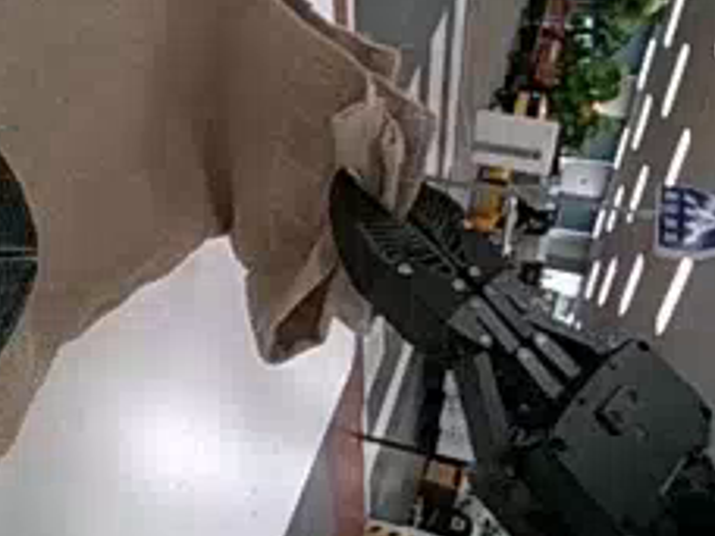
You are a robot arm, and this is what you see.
How far is the surface at <481, 409> located from the towel at <133, 83>?
=> Around 0.207 m, point to point.
Can you tell if the surface at <550, 352> is closer to the camera than the surface at <468, 42>? Write 1 for yes and 0 for no.
=> 1
Would you say the surface at <296, 242> is behind the surface at <136, 490>, depth-wise, from the camera's view? Write 1 for yes and 0 for no.
=> 0
What is the depth separation between the towel at <133, 83> and the surface at <145, 531>, the farther of the two?
=> Close to 0.163 m.
how far away is the surface at <450, 83> from the camera in this shot
=> The surface at <450, 83> sits about 6.209 m away.
What's the depth to the surface at <481, 409>?
=> 0.278 m, roughly.
